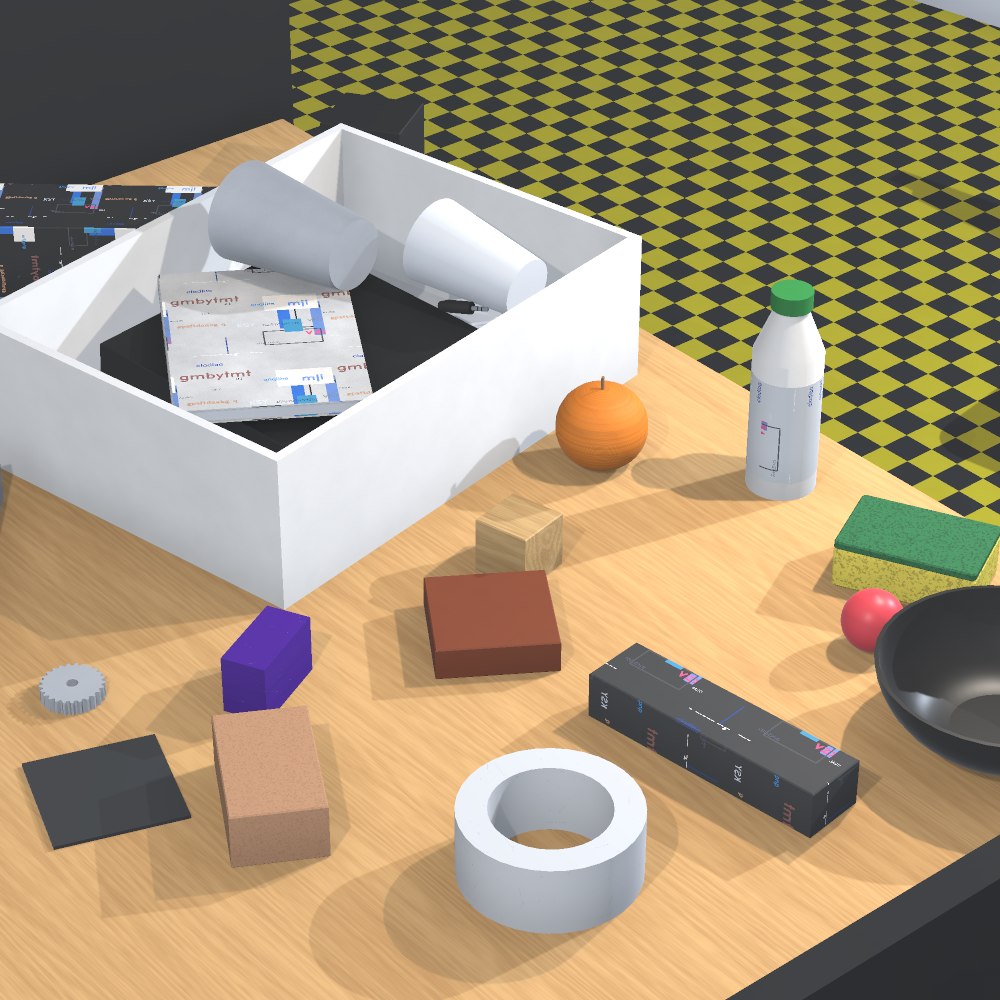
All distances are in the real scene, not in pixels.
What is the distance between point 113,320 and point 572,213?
35.5 centimetres

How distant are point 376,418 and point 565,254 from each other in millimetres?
302

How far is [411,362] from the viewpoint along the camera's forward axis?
2.133 meters

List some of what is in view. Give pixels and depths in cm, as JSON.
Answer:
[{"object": "box", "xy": [270, 786], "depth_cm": 178.0}, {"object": "block", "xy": [266, 661], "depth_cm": 188.1}]

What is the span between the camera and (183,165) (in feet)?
8.369

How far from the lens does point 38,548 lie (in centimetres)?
206.2

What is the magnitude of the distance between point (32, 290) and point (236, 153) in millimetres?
482

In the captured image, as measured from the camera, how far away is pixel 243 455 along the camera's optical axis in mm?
1955

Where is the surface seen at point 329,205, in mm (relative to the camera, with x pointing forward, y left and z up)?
(2175, 126, 218)

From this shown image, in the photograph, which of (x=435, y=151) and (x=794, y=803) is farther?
(x=435, y=151)

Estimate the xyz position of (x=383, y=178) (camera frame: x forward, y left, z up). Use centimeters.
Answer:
(233.6, 9.2, 25.5)

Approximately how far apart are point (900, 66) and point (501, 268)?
284.0cm

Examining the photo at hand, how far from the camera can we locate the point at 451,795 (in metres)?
1.835

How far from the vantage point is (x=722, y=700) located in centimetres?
186.0

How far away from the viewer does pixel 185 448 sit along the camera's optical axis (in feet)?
6.538

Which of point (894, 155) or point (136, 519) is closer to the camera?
point (136, 519)

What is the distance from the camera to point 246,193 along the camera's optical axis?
219.0 cm

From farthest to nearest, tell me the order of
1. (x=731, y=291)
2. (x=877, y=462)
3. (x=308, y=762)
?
(x=731, y=291)
(x=877, y=462)
(x=308, y=762)
